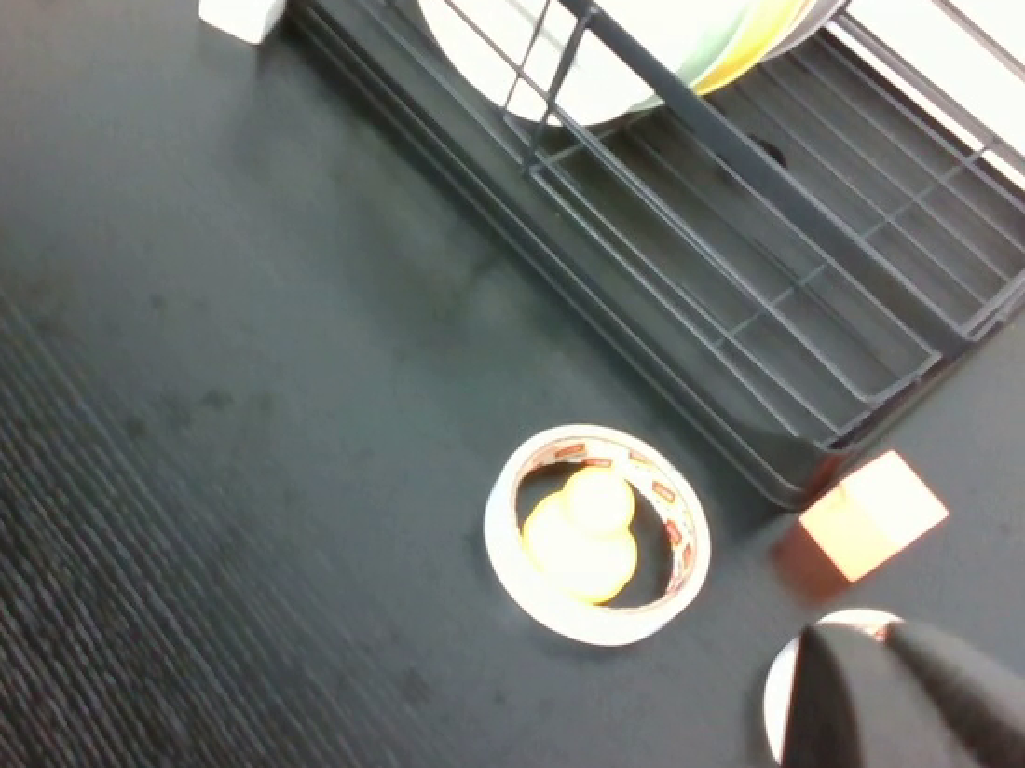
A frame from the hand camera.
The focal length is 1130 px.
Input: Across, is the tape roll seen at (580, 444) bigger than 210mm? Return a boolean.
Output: false
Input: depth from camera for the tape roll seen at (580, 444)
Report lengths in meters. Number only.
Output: 0.486
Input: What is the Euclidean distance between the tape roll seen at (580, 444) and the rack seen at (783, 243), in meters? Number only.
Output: 0.198
